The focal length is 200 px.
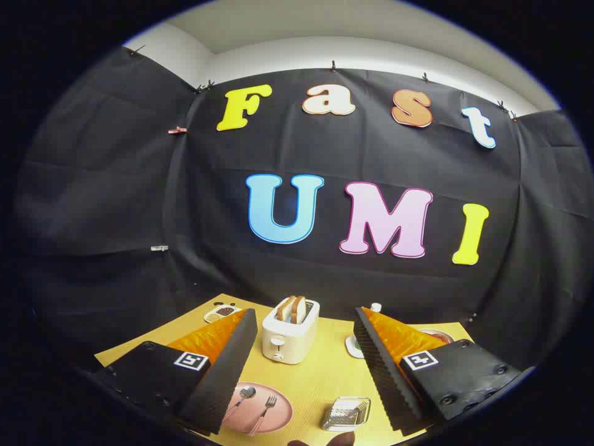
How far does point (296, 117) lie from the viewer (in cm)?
75.4

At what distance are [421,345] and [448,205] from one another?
2.543ft

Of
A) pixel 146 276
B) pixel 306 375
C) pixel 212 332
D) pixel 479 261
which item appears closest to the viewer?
pixel 212 332

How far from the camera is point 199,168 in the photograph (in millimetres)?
887

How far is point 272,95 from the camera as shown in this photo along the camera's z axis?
2.543ft

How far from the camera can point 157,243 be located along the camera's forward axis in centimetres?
84.4

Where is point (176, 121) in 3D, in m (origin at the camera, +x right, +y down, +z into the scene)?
(-0.664, -0.636, 0.823)

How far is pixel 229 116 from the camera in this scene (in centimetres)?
83.4

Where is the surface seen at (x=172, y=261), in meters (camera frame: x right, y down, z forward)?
(-0.661, 0.223, 0.906)

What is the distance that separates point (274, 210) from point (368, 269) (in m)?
0.452

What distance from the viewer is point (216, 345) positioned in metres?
0.086

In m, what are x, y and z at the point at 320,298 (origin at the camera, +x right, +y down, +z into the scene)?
(0.095, 0.358, 0.779)

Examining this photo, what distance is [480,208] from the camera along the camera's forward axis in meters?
0.582

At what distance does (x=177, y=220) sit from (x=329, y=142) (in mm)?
820

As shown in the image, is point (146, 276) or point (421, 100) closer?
point (421, 100)

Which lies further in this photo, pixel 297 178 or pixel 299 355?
pixel 297 178

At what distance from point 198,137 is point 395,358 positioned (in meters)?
1.152

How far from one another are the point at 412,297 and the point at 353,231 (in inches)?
15.98

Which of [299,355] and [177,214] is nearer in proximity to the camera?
[299,355]

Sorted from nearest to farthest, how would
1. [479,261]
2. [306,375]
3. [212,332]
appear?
[212,332] → [306,375] → [479,261]

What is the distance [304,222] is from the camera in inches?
30.40

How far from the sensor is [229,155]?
2.753 feet

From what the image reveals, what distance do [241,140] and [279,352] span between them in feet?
3.054
